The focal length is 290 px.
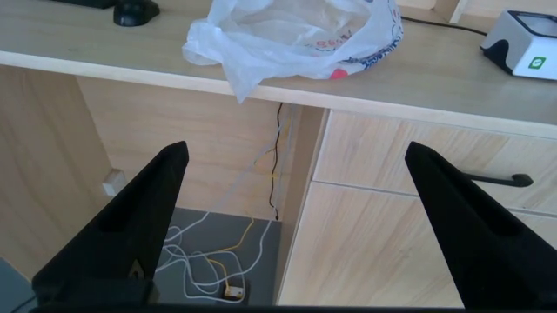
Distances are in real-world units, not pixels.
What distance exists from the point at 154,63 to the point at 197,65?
2.21 inches

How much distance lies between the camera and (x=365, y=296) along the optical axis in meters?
0.703

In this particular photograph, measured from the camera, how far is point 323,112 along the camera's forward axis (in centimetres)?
38.6

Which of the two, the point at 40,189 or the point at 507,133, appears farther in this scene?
the point at 40,189

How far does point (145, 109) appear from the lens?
3.219 feet

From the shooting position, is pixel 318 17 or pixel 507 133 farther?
pixel 318 17

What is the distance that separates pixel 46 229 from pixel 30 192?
152 mm

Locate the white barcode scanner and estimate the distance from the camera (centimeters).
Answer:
(522, 43), 43.6 centimeters

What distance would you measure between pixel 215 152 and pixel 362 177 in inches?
29.35

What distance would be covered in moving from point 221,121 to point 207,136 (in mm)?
90

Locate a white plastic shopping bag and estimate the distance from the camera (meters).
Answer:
[296,35], 0.457 meters

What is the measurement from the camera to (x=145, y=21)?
1.561ft

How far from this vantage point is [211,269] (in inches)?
45.48

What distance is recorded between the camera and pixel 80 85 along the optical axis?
940 millimetres

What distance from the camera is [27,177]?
818 millimetres

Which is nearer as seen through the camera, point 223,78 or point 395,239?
point 223,78

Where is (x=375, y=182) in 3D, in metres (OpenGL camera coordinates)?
(0.150, -0.032, -0.446)

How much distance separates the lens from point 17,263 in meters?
0.842

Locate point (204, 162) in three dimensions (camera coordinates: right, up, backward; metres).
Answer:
(-0.291, -0.002, -1.125)
